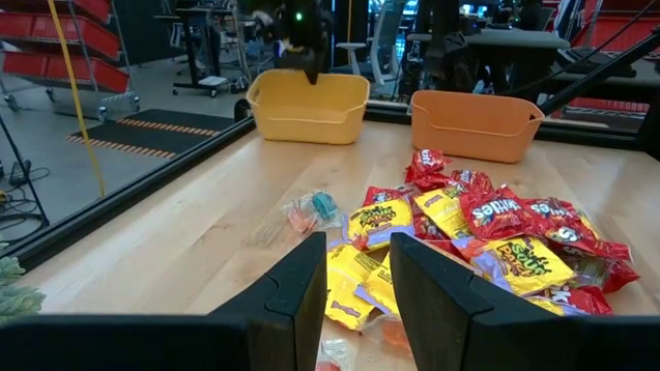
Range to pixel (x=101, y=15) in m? 2.86
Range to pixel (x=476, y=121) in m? 0.59
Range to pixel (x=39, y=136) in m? 3.00
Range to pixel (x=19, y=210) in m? 1.93
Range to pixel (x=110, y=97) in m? 3.64
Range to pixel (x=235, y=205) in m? 0.41
